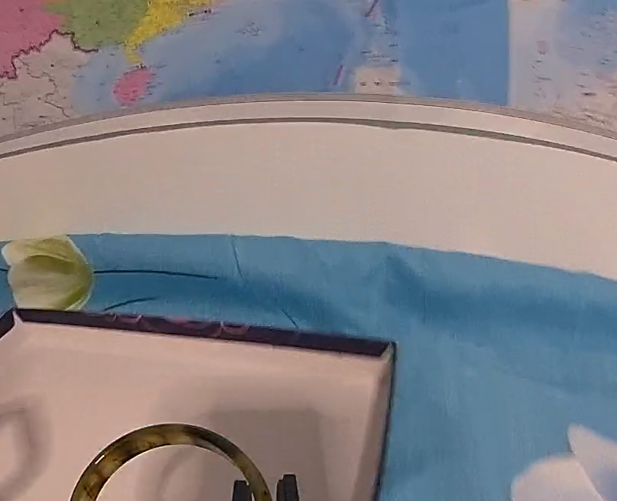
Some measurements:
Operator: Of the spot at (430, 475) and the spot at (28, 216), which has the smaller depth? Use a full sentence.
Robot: Between the spot at (430, 475) and the spot at (28, 216), the lens is nearest to the spot at (430, 475).
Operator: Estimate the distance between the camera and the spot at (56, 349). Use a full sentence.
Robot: Seen from the camera, the spot at (56, 349) lies at a depth of 31.6 centimetres.
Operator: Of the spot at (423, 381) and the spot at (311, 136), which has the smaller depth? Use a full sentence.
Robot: Between the spot at (423, 381) and the spot at (311, 136), the lens is nearest to the spot at (423, 381).
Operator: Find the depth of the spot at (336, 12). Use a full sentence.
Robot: The z-distance from the camera to the spot at (336, 12) is 29.7 centimetres.
